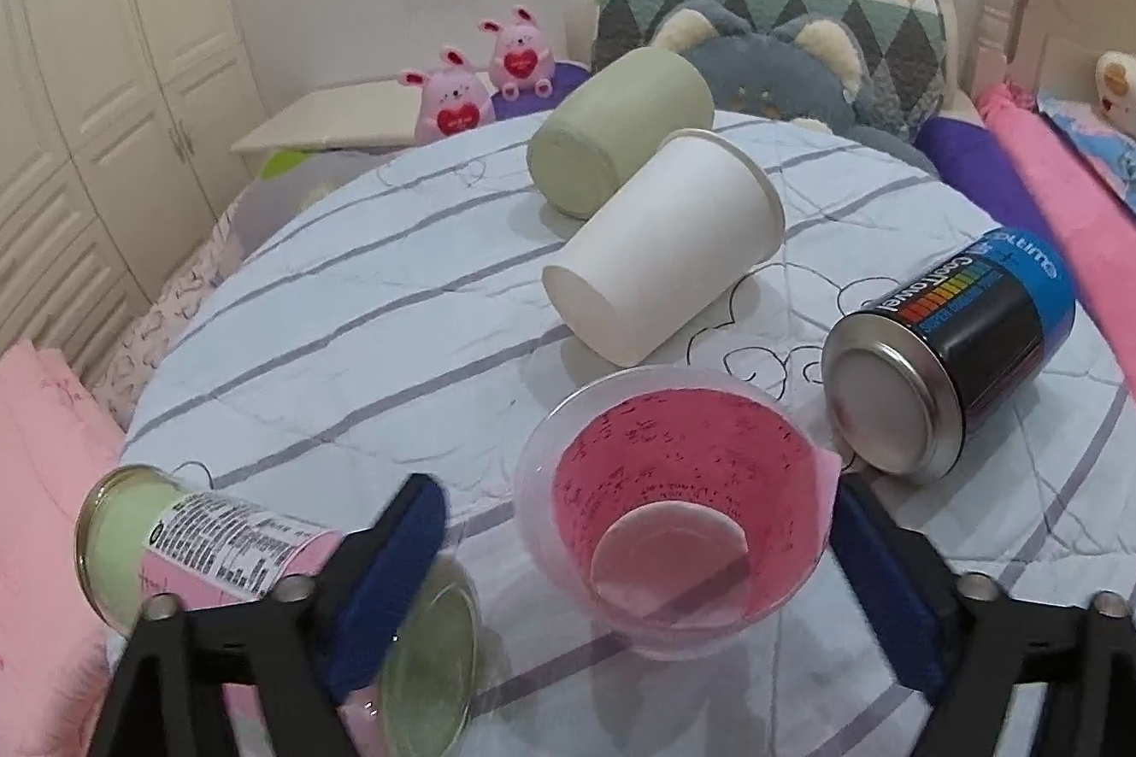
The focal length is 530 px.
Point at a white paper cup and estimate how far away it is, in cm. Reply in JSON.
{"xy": [697, 218], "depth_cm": 19.8}
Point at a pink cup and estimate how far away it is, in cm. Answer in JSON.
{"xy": [673, 499], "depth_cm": 16.6}
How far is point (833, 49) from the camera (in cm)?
72.1
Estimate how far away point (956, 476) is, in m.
0.17
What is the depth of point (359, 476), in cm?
18.1
